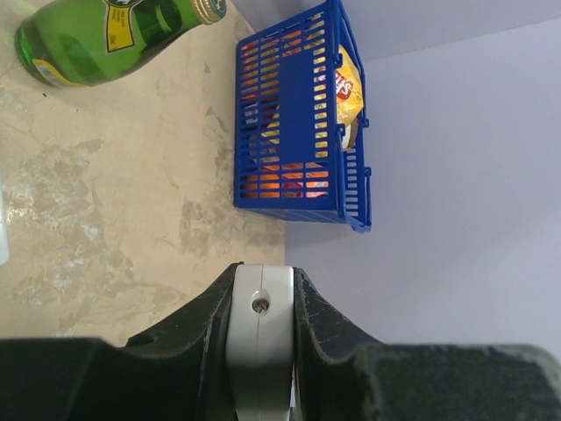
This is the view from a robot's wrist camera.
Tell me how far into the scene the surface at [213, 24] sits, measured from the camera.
0.589 m
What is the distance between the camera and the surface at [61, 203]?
0.321 m
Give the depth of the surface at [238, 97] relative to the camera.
0.641 m
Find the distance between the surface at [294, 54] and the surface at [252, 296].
0.570 m
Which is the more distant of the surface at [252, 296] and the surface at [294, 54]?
The surface at [294, 54]
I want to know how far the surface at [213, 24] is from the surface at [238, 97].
0.127 m
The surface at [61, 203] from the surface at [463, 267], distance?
0.718 m
